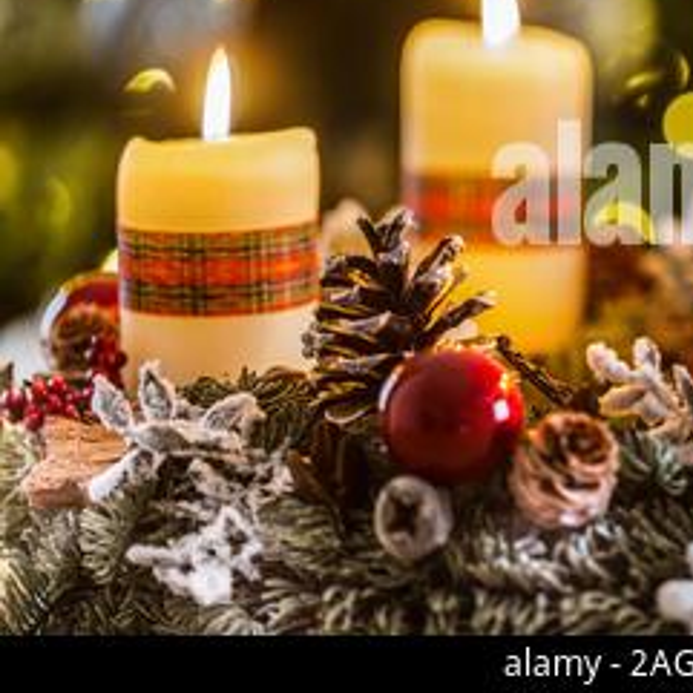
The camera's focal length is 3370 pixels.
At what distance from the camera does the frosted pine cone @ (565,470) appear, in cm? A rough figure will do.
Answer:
88 centimetres
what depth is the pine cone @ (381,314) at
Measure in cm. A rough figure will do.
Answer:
97 centimetres
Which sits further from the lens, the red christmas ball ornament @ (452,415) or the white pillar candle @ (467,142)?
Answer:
the white pillar candle
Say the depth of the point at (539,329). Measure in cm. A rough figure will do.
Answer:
118 centimetres
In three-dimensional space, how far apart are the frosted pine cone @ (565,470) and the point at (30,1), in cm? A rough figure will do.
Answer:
73 centimetres
